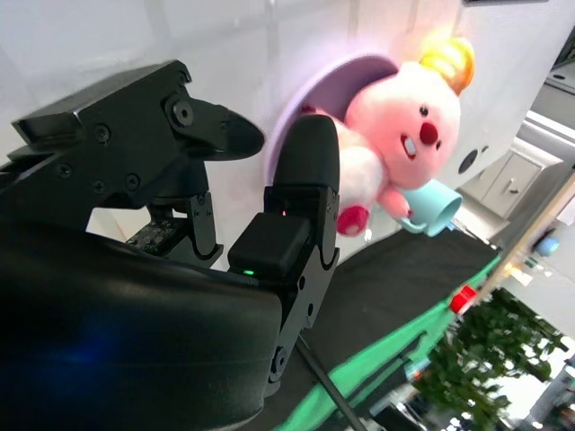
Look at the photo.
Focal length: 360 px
<question>Checking: how far is the spot at (479, 95) from my camera right now (m)? No need to be exact. Number only.</question>
<answer>0.63</answer>
<question>The spot at (190, 126) and the spot at (512, 47): distance (m)? No need to be exact. Number only.</question>
<answer>0.71</answer>
<question>Say whether the spot at (220, 330) sits closer to the lens than the spot at (512, 47) does. Write 1 for yes and 0 for no.</question>
<answer>1</answer>
<question>What's the camera's distance to the spot at (122, 61) (m)? No need to be exact. Number only.</question>
<answer>0.23</answer>
<question>Report the depth difference of the spot at (219, 33) with respect to the spot at (190, 126). Report lengths in m. No need to be exact. Number only.</question>
<answer>0.17</answer>
<question>The spot at (527, 336) is how far from the camera (m)? No need to be exact. Number only.</question>
<answer>2.47</answer>
